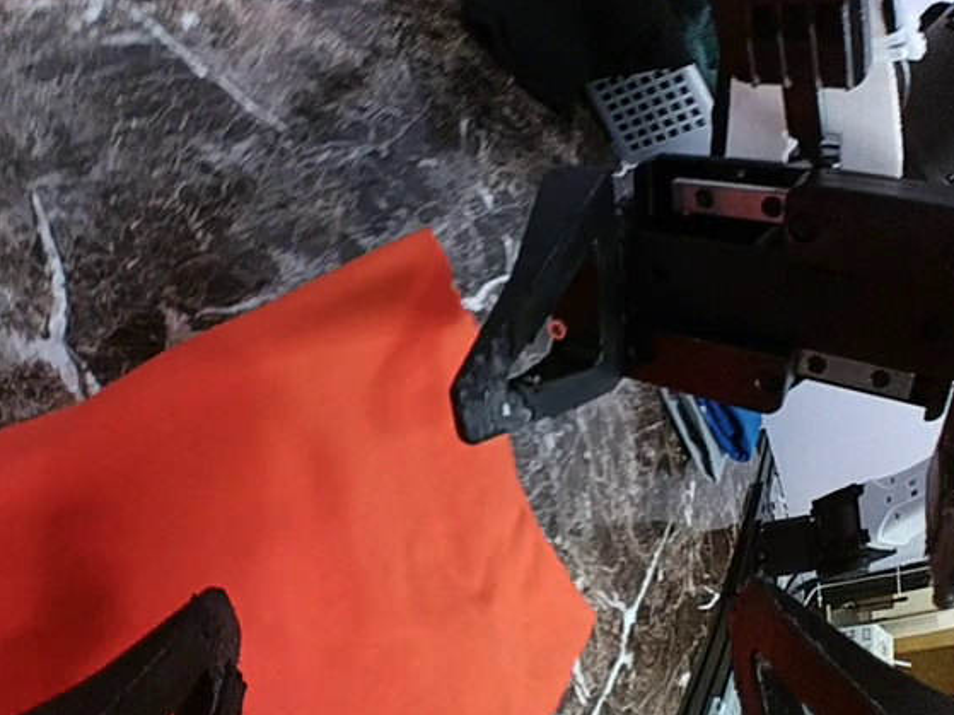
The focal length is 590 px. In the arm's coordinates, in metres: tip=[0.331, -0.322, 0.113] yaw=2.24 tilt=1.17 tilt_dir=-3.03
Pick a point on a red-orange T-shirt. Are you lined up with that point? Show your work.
Red-orange T-shirt: at (250, 500)
Where the gripper would land, going straight down: (263, 603)
Gap right in the picture ≈ -0.007 m
Gap up in the picture ≈ 0.028 m
Picture right, in the arm's axes = (cos(yaw), sin(yaw)) = (cos(2.24), sin(2.24)) = (-0.620, 0.784)
Picture up, in the arm's axes = (-sin(yaw), cos(yaw)) = (-0.784, -0.620)
Move = gap right × picture right + gap up × picture up = -0.007 × (-0.620, 0.784) + 0.028 × (-0.784, -0.620) = (-0.018, -0.023) m
New position = tip + move = (0.331, -0.322) + (-0.018, -0.023) = (0.313, -0.345) m
Length of the move = √((-0.018)² + (-0.023)²) = 0.029 m
Lined up (within 0.02 m)? 0.029 ≥ 0.02, so no
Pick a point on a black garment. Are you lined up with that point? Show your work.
Black garment: at (565, 4)
Where the gripper would land, going straight down: (263, 603)
Gap right in the picture ≈ 0.159 m
Gap up in the picture ≈ 0.404 m
Picture right, in the arm's axes = (cos(yaw), sin(yaw)) = (cos(2.24), sin(2.24)) = (-0.620, 0.784)
Picture up, in the arm's axes = (-sin(yaw), cos(yaw)) = (-0.784, -0.620)
Move = gap right × picture right + gap up × picture up = 0.159 × (-0.620, 0.784) + 0.404 × (-0.784, -0.620) = (-0.415, -0.126) m
New position = tip + move = (0.331, -0.322) + (-0.415, -0.126) = (-0.084, -0.448) m
Length of the move = √((-0.415)² + (-0.126)²) = 0.434 m
Lined up (within 0.02 m)? 0.434 ≥ 0.02, so no
